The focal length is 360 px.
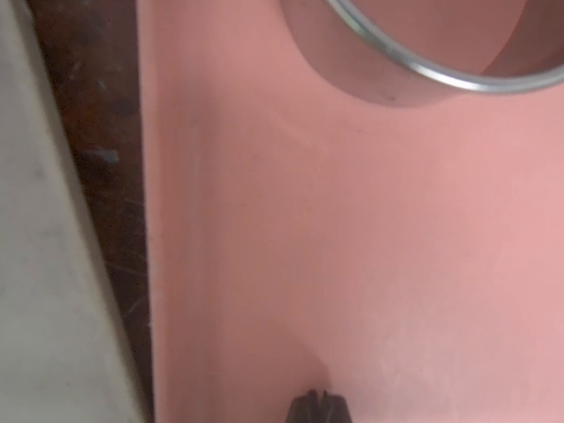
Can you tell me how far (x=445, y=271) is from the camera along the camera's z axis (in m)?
0.09

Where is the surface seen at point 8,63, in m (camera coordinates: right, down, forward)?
(-0.056, -0.029, 0.081)

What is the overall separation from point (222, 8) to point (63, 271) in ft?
0.21

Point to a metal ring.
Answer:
(448, 74)

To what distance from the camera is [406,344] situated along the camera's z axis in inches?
3.78

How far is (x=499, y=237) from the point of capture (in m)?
0.09

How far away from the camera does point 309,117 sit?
0.09m

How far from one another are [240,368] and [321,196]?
45 millimetres

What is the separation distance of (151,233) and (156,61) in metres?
0.03

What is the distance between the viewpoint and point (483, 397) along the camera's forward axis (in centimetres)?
10.0

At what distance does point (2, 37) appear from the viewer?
0.08 metres

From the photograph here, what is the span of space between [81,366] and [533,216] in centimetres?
12.0

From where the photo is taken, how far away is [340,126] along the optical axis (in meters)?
0.09

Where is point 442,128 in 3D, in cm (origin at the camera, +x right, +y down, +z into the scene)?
(4.0, -1.9, 8.8)

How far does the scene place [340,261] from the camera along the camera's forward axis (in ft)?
0.30
